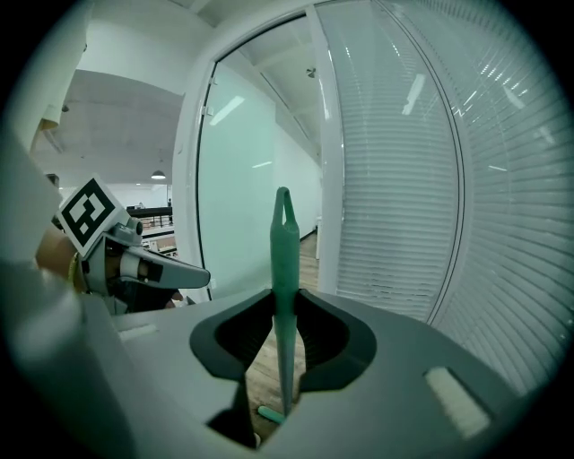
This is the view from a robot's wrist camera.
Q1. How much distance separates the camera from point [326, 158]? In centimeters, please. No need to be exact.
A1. Roughly 44 cm

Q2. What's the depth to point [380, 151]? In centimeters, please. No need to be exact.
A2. Roughly 38 cm

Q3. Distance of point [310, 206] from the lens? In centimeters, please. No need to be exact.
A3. Roughly 446 cm

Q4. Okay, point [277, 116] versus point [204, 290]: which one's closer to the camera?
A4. Point [204, 290]

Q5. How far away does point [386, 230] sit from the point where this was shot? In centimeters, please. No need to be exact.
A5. Roughly 40 cm

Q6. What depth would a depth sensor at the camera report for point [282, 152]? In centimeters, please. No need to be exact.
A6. Roughly 284 cm

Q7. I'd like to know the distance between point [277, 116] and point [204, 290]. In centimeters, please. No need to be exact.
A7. Roughly 344 cm

